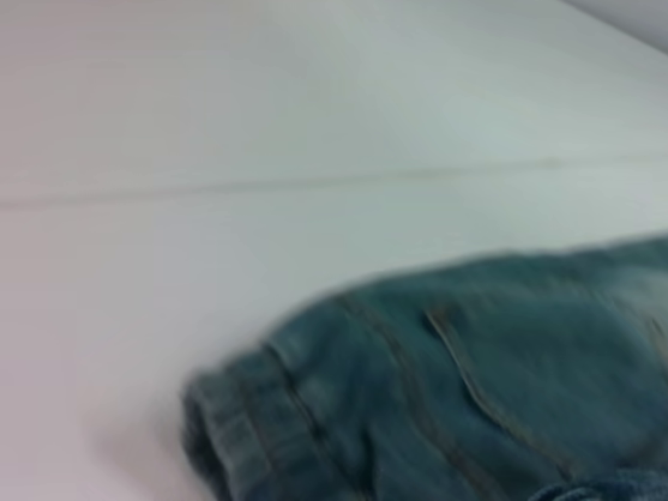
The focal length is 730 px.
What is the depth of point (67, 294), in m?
0.339
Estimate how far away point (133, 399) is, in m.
0.293
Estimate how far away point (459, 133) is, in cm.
61.9
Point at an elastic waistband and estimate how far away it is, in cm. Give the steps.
Location: (252, 446)
Edge pixels: (202, 478), (309, 419)
Span in the image = √((309 - 202)² + (478 - 419)²) = 122 px
Physical span ≈ 4.2 cm
Depth = focal length · physical span / span in the image = 730 · 4.2 / 122 = 25.1 cm
